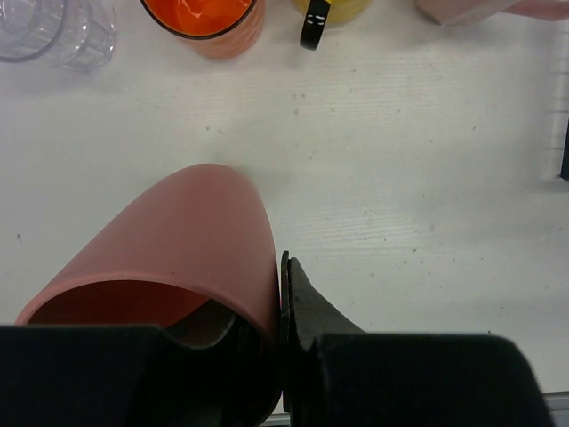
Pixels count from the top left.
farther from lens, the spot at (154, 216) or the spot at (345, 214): the spot at (345, 214)
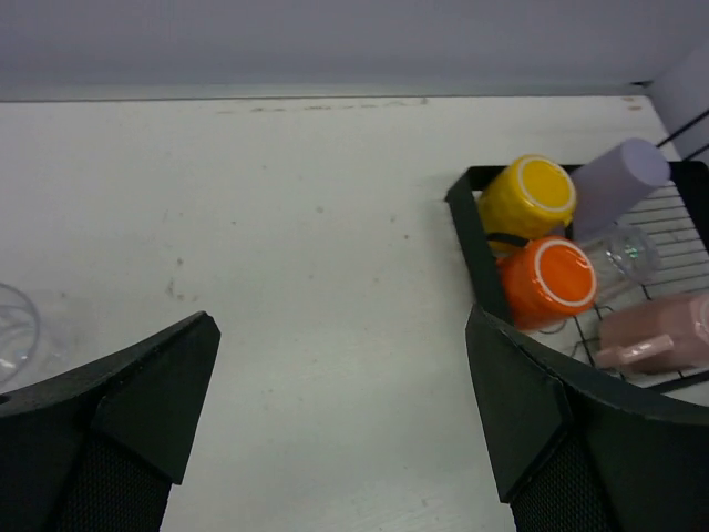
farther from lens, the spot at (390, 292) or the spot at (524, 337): the spot at (390, 292)
